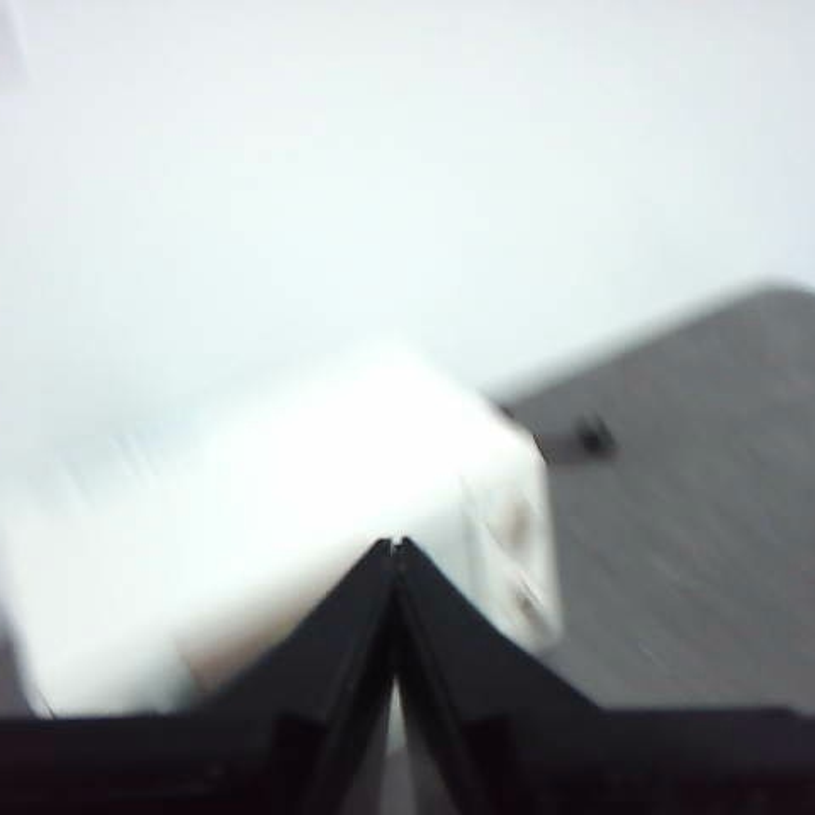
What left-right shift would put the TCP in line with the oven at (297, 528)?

left: 65 mm

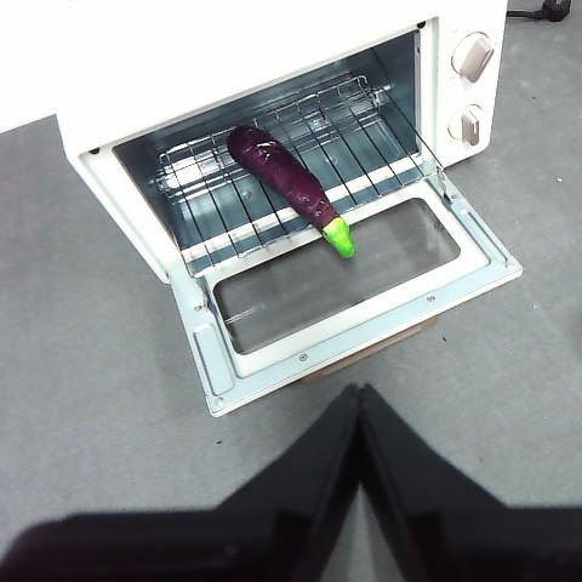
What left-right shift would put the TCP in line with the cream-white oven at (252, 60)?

left: 81 mm

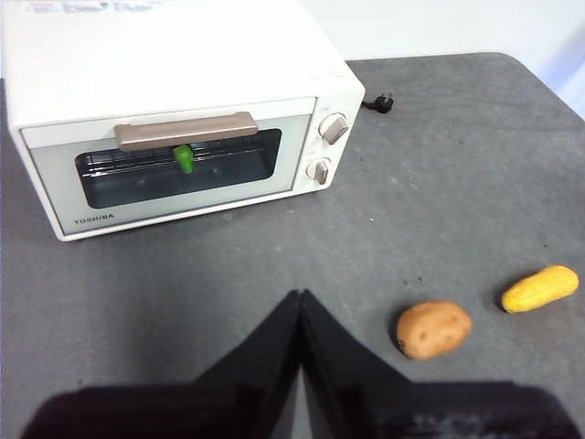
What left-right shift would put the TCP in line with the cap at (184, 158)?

left: 133 mm

